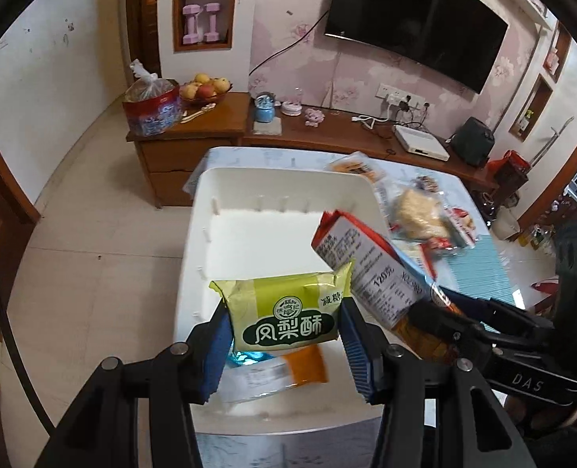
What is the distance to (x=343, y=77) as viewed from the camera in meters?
1.123

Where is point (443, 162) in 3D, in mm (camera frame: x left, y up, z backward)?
(-917, 430, -1197)

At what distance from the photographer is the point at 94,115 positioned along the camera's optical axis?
4.906ft

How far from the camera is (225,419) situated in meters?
0.200

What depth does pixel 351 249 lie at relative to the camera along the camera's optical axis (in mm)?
184

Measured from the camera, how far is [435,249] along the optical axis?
36.2 centimetres

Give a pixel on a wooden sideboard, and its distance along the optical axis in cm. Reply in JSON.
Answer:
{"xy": [205, 132], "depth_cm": 82.2}

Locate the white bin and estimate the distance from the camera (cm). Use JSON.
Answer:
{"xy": [281, 183], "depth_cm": 34.8}

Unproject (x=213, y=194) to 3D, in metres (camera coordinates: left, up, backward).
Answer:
(0.110, 0.059, -0.343)

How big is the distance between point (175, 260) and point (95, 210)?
2.244 feet

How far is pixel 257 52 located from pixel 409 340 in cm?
133.1

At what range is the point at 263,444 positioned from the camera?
0.667ft

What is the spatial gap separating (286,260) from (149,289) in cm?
84.3

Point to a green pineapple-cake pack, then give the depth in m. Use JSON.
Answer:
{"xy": [285, 314], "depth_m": 0.105}

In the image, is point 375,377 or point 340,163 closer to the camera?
point 375,377

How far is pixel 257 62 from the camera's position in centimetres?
103.6

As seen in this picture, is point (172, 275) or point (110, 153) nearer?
point (172, 275)

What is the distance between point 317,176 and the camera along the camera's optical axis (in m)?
0.344

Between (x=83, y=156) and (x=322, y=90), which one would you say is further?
(x=83, y=156)

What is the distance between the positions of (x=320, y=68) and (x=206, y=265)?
4.047ft
